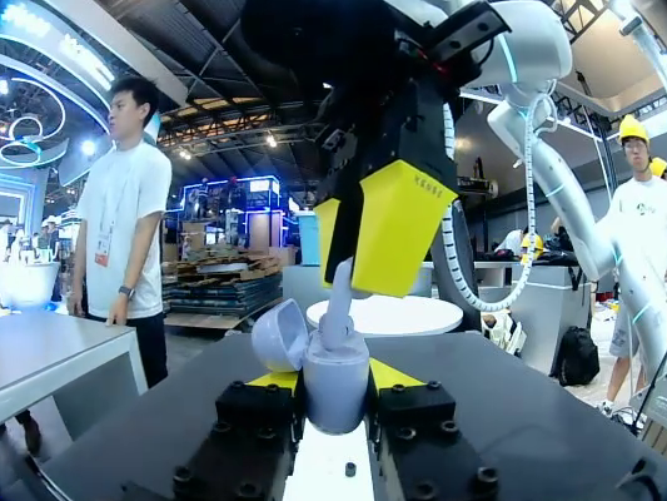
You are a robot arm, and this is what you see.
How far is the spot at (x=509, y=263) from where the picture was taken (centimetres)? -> It's roughly 223.3 centimetres from the lens.
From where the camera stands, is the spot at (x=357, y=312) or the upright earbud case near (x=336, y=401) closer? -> Pretty sure it's the upright earbud case near (x=336, y=401).
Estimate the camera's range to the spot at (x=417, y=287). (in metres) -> It's 1.414 metres away.
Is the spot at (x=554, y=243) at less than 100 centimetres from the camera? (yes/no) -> No
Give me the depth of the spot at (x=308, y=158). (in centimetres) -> Roughly 625.8 centimetres.
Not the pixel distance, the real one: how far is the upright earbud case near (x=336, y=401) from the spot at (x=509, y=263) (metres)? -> Estimated: 2.791 metres.
